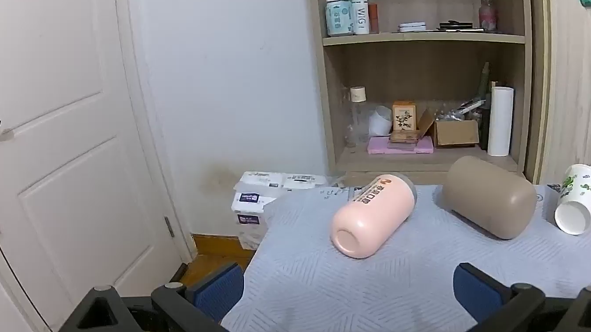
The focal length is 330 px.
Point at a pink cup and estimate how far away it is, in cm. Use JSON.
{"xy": [366, 221], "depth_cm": 33.4}
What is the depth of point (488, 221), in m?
0.349
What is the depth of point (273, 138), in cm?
119.2
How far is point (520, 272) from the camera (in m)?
0.305
